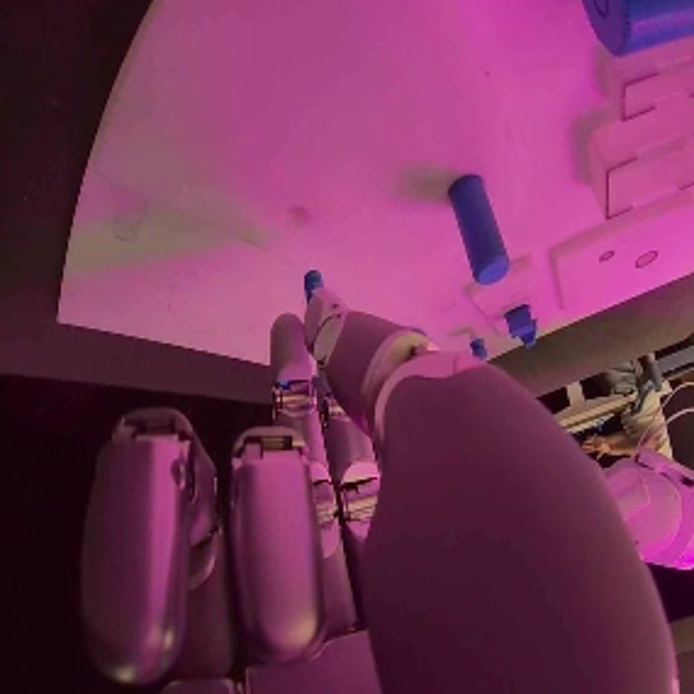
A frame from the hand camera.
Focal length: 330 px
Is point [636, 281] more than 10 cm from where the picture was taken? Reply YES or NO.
YES.
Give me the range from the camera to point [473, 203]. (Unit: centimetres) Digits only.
13.0
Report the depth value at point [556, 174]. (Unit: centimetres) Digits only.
14.5
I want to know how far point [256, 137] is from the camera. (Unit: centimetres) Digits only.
11.3
